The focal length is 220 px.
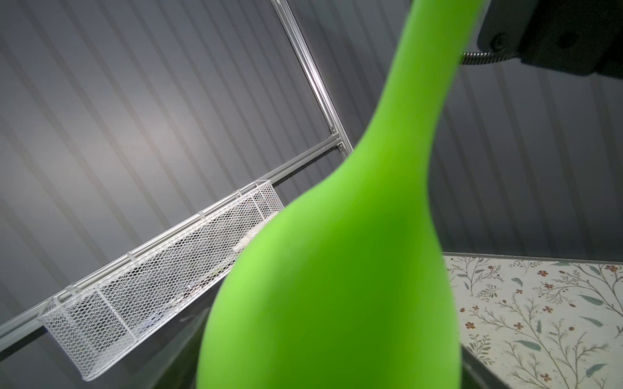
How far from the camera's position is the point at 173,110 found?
1.662ft

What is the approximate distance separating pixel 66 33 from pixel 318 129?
61.1cm

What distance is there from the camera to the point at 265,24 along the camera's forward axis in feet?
2.286

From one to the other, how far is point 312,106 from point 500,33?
0.707m

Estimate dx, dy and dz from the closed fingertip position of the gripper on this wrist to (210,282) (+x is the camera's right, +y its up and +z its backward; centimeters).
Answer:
(-18.5, -9.9, -30.5)

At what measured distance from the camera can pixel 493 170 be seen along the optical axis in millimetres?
542

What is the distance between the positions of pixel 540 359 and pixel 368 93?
663mm

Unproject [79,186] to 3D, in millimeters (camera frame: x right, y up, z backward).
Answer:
(-428, 15, -402)

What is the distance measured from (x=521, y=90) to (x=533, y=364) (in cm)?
47.4

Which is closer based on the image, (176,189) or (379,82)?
(176,189)

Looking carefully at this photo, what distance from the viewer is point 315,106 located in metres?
0.782

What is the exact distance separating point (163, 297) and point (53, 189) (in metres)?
0.264

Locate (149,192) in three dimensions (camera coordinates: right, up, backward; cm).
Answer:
(-34.4, 0.5, -46.1)

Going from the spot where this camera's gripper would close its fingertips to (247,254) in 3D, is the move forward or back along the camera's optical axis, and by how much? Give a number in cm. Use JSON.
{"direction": "back", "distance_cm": 2.8}

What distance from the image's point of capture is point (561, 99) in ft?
1.363

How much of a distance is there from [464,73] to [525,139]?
7.43 inches

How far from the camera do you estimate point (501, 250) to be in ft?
2.015

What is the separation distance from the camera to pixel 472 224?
638 millimetres

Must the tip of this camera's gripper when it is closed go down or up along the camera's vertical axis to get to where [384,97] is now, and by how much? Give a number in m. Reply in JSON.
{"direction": "up", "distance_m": 0.075}

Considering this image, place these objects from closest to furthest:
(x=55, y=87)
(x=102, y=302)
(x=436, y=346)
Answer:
(x=436, y=346)
(x=102, y=302)
(x=55, y=87)

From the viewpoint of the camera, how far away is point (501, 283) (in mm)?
507

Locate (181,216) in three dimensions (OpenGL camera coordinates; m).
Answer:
(-0.294, -0.046, -0.491)

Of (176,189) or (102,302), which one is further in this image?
(176,189)

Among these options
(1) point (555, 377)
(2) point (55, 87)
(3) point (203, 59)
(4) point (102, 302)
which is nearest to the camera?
(4) point (102, 302)

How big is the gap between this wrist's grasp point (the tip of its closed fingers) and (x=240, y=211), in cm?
39.7

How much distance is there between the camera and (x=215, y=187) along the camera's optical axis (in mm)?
542
